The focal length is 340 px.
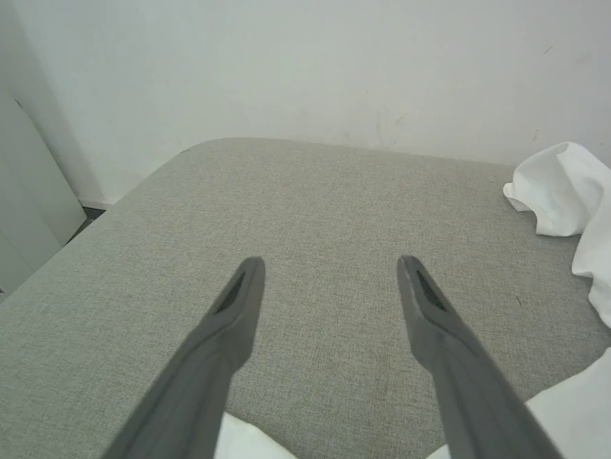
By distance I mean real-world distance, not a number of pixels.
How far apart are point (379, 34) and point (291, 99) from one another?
19.1 centimetres

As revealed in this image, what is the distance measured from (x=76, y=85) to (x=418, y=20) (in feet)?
2.293

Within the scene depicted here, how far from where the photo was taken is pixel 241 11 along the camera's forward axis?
542 millimetres

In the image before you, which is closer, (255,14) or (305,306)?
(305,306)

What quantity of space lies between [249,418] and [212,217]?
20.4cm

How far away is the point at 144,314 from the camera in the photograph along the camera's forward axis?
0.891ft

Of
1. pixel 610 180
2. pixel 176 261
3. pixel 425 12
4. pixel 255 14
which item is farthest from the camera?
pixel 255 14

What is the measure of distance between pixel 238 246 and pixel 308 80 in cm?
38.7

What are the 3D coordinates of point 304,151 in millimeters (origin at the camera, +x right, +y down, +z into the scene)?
(-1, -109, 474)

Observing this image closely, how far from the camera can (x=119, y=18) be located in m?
0.612

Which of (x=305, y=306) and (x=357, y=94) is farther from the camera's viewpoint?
(x=357, y=94)

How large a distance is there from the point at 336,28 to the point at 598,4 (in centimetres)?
36.3

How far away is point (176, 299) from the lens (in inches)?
10.93

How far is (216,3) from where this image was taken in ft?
1.787

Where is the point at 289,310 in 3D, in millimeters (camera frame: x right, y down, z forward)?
(-11, 60, 253)

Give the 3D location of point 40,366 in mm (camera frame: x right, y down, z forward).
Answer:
(-186, 97, 253)

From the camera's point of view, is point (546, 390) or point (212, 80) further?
point (212, 80)

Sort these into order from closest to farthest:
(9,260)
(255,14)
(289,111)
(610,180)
(610,180), (255,14), (289,111), (9,260)

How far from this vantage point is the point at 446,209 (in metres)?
0.325

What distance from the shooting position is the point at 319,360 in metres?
0.223

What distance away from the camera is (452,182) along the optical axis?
0.374 m

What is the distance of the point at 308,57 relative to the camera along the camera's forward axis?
556mm

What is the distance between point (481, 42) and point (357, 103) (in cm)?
21.4
